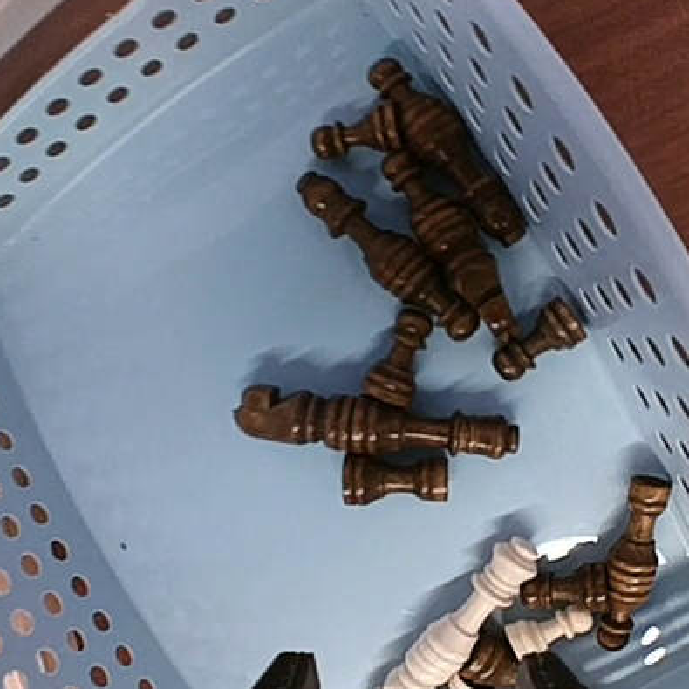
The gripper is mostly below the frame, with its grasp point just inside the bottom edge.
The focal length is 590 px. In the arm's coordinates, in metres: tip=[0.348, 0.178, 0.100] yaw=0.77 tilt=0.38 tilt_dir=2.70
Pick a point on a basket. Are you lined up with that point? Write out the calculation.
Basket: at (70, 288)
Going straight down, the gripper lands at: (455, 523)
Offset right in the picture ≈ -0.140 m
Offset up in the picture ≈ 0.080 m
Picture right, in the arm's axes = (cos(yaw), sin(yaw)) = (cos(0.77), sin(0.77)) = (0.718, 0.696)
Picture up, in the arm's axes = (-sin(yaw), cos(yaw)) = (-0.696, 0.718)
Move = offset right * picture right + offset up * picture up = -0.140 * (0.718, 0.696) + 0.080 * (-0.696, 0.718) = (-0.156, -0.040) m
Goal = tip + move = (0.348, 0.178) + (-0.156, -0.040) = (0.192, 0.138) m
Length of the move = sqrt((-0.156)^2 + (-0.040)^2) = 0.161 m
Lined up (within 0.02 m)? 0.161 >= 0.02, so no
